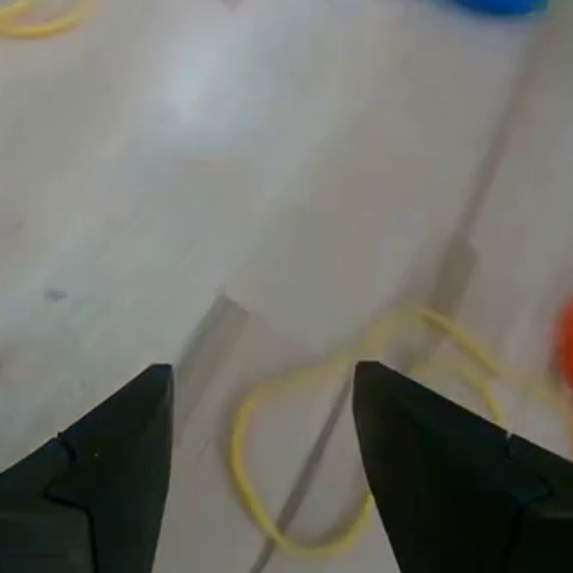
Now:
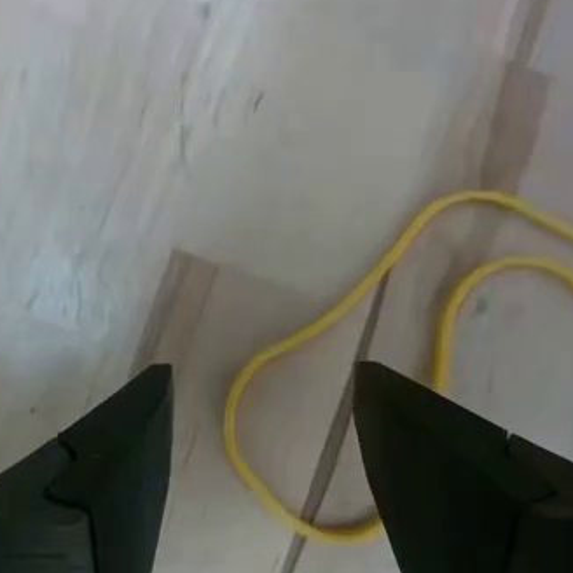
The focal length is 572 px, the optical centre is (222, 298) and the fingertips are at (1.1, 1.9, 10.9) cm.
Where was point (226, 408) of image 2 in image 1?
[234, 426]
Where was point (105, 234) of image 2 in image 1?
[175, 269]
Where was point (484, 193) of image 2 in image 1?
[434, 314]
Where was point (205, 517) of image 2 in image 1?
[195, 522]
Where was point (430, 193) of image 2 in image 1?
[399, 300]
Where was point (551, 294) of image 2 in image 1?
[468, 397]
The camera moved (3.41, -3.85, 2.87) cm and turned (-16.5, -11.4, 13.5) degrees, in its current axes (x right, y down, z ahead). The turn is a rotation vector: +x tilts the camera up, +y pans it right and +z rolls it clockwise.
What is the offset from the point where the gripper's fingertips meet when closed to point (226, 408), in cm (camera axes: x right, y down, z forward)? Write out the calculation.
Same point in image 1: (234, 426)
Lens distortion: small
With the camera's turn undone = (234, 426) rotated by (16.5, 11.4, -13.5) degrees = (359, 241)
Parallax in y = 241 - 408 = -167 px
Pixels from centre = 241 - 298 = -57 px
Depth = (focal length × move down - pixels from centre × move ahead) / parallax = (572 × (-3.85) - (-57) × 2.87) / (-167) = (-2202.2 - (-163.59)) / (-167) = -2038.61 / (-167) = 12.2 cm
Right of the camera = (x - centre x) × depth / focal length = (226 - 222) × 12.2 / 572 = 0.1 cm
Down from the camera = (y - centre y) × depth / focal length = (408 - 298) × 12.2 / 572 = 2.3 cm
From the fingertips = (right, down, depth) - fingertips = (0.1, 2.3, 12.2) - (1.1, 1.9, 10.9) = (-1.0, 0.4, 1.3) cm
Would closing now pinch that exact spot? maybe
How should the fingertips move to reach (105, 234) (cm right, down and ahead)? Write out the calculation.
Same point in image 1: (175, 269)
Lens distortion: small
With the camera's turn undone = (175, 269) rotated by (16.5, 11.4, -13.5) degrees = (263, 96)
Parallax in x = 263 - 105 = 158 px
Pixels from centre = 263 - 222 = 41 px
Depth = (focal length × move right - pixels from centre × move ahead) / parallax = (572 × 3.41 - 41 × 2.87) / 158 = (1950.52 - 117.67) / 158 = 1832.85 / 158 = 11.6 cm
Right of the camera = (x - centre x) × depth / focal length = (105 - 222) × 11.6 / 572 = -2.4 cm
Down from the camera = (y - centre y) × depth / focal length = (234 - 298) × 11.6 / 572 = -1.3 cm
From the fingertips = (right, down, depth) - fingertips = (-2.4, -1.3, 11.6) - (1.1, 1.9, 10.9) = (-3.5, -3.2, 0.7) cm
Would closing now pinch that exact spot? no
